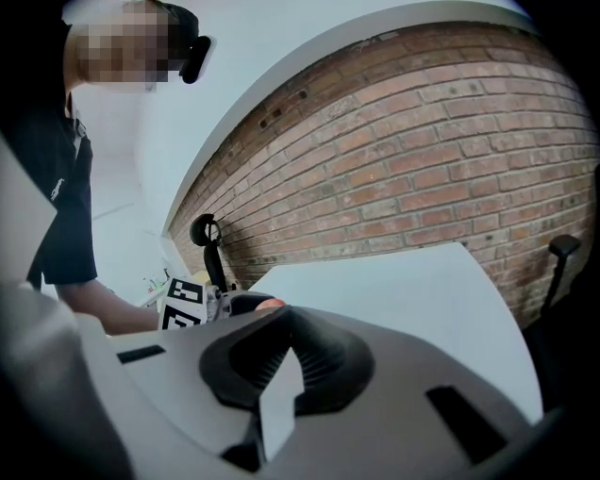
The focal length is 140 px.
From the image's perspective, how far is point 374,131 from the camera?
0.33 m

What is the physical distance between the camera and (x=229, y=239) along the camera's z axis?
0.86 meters

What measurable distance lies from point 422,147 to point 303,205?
0.43m

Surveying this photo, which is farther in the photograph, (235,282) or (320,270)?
(235,282)

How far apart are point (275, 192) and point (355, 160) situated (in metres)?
0.33

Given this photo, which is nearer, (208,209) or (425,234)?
(425,234)

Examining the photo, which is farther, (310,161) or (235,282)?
(235,282)

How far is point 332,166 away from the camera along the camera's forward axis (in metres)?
0.43

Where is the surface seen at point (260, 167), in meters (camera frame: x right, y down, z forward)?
(-0.164, -0.305, 0.551)

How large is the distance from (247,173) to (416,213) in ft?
2.21

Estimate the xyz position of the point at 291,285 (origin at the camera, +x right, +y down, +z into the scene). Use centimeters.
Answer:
(-3.4, 17.3, 53.0)

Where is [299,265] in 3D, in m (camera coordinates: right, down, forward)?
(-0.002, 0.118, 0.652)

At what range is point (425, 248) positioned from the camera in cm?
37.3

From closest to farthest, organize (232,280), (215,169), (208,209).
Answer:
(215,169), (208,209), (232,280)

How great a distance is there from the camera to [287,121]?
0.42 meters

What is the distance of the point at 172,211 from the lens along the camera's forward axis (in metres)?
1.01

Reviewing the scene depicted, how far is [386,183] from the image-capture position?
0.37 metres

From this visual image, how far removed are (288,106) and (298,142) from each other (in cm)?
14.6

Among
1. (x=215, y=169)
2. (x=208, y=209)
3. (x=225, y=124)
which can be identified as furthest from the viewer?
(x=208, y=209)

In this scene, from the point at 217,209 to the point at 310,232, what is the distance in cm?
63.1

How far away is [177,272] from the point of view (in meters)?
1.69

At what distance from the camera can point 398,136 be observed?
0.981 feet

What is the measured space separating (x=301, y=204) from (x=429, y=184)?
0.43 meters
